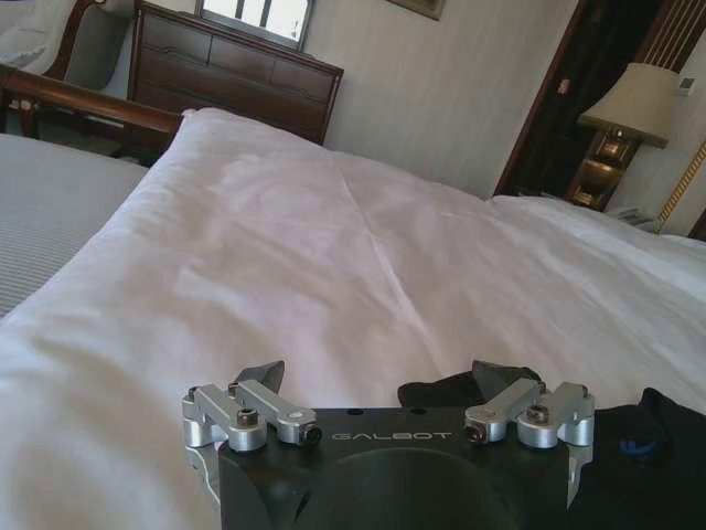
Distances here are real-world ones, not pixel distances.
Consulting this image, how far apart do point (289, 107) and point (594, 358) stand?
246.9cm

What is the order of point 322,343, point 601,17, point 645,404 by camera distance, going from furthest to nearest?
point 601,17
point 645,404
point 322,343

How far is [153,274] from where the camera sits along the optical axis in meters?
0.350

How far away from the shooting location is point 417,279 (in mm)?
505

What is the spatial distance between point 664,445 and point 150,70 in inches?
108.62

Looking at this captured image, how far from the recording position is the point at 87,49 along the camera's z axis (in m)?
2.213

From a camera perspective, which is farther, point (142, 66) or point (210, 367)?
point (142, 66)

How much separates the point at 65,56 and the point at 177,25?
57.7 cm

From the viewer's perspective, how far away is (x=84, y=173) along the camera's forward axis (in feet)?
3.171

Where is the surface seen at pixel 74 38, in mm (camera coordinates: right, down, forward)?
(-1342, -1113, 2062)

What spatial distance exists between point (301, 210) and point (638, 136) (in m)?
2.190

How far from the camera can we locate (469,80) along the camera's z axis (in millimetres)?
3205

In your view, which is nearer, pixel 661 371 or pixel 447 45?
pixel 661 371

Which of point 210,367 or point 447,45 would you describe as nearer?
point 210,367

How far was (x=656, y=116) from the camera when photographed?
2038 mm

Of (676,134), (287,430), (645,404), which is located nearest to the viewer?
(287,430)

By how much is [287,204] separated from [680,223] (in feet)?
7.144

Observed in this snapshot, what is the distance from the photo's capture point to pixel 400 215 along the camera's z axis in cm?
75.5

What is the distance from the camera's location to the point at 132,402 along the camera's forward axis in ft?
0.755

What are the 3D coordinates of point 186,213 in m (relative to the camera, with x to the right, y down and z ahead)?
(-0.197, -0.067, 0.507)

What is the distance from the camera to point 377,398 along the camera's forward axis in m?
0.293

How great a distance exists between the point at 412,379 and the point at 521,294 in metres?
0.331

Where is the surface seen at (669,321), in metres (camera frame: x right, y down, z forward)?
(0.494, 0.080, 0.681)
